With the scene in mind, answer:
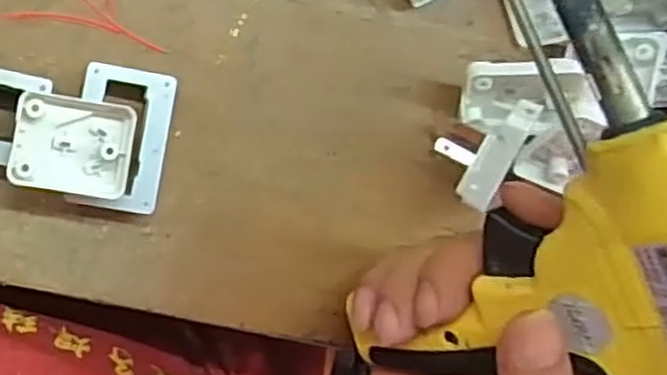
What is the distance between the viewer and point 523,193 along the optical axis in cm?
29.3

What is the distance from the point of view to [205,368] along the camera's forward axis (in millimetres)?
433

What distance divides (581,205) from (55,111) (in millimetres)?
194

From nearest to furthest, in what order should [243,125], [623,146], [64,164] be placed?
[623,146] < [64,164] < [243,125]

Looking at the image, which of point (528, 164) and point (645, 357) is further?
point (528, 164)

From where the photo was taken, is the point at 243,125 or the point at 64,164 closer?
the point at 64,164

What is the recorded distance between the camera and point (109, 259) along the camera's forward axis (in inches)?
12.78

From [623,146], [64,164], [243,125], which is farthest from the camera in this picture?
[243,125]

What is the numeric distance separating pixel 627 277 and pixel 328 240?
0.129 m

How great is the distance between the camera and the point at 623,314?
274 mm

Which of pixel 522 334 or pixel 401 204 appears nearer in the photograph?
pixel 522 334

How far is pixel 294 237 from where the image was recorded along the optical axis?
0.354 metres

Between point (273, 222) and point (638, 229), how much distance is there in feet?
0.486

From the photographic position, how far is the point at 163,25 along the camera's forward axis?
0.320 meters

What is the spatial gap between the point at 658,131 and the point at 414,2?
0.441 ft

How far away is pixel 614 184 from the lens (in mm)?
262

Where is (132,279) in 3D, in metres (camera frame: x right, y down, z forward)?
(-0.091, 0.042, 0.330)

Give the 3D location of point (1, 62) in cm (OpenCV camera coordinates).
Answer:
(-14.4, -5.3, 29.8)

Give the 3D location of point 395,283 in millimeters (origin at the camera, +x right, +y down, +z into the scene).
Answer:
(22, 38, 324)

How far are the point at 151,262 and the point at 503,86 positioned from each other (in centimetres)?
18.0

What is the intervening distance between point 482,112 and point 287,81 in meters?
0.093

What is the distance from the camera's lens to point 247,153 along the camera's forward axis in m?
0.341

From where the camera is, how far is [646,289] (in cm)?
26.6
